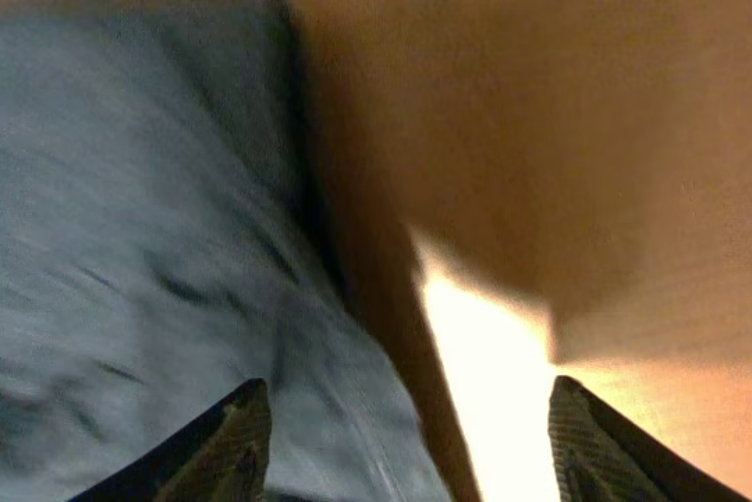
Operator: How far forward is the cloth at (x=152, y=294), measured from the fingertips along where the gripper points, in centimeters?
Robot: 2.5 centimeters
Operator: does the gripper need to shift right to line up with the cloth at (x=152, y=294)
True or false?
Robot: false
